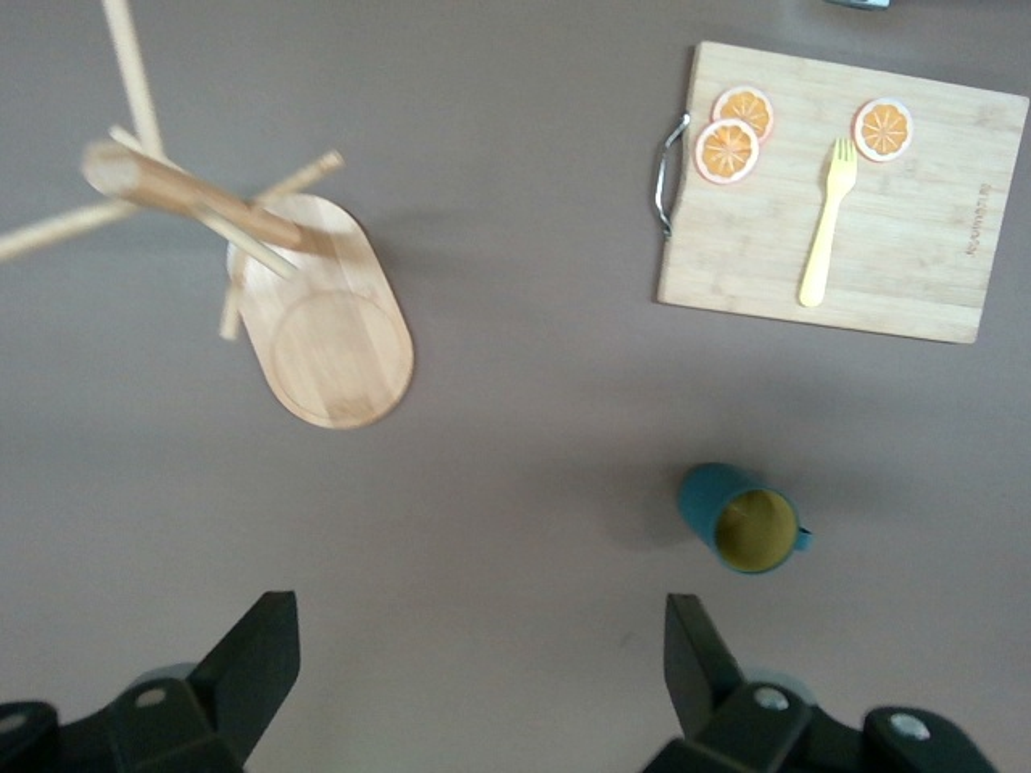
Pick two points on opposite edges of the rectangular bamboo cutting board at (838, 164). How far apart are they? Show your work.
Real size ≈ 24.0 cm
Edges: (811, 323), (855, 66)
Size in the image = √((855 - 811)² + (323 - 66)²) = 261 px
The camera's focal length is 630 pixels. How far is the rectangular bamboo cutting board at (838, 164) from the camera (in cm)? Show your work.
Depth = focal length · real size / size in the image = 630 · 24.0 / 261 = 57.9 cm
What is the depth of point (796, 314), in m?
0.61
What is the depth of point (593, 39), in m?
0.57
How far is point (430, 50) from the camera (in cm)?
55.9
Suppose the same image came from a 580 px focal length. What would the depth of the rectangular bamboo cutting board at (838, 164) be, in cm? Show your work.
Depth = focal length · real size / size in the image = 580 · 24.0 / 261 = 53.3 cm
